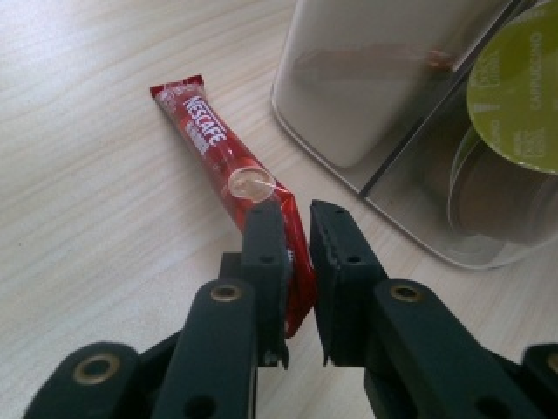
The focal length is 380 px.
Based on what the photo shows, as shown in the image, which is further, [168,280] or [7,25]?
[7,25]

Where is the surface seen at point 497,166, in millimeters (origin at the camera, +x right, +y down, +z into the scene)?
(80, -16, 143)

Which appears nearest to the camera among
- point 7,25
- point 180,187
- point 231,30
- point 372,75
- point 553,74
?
point 553,74

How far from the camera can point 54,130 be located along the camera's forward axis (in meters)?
0.163

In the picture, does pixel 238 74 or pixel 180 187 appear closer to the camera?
pixel 180 187

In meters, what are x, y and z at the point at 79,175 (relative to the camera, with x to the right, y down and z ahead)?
(-0.084, -0.014, 0.155)

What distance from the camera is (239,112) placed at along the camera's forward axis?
0.650ft

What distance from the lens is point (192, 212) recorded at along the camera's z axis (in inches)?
6.34

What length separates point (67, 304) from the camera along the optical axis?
5.09 inches

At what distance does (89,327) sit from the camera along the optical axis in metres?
0.128

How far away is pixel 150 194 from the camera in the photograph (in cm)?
16.0

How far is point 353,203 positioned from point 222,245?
6.9cm

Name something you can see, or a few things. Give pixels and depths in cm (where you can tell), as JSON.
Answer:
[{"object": "green-lidded coffee capsule", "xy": [557, 84], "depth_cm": 10.8}, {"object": "long red Nescafe stick sachet", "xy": [224, 152]}]

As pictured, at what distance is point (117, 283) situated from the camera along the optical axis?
138 millimetres

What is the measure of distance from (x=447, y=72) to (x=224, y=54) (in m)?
0.135

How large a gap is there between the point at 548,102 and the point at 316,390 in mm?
118

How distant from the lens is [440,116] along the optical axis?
0.461ft

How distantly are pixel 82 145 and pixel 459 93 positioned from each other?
0.151 meters
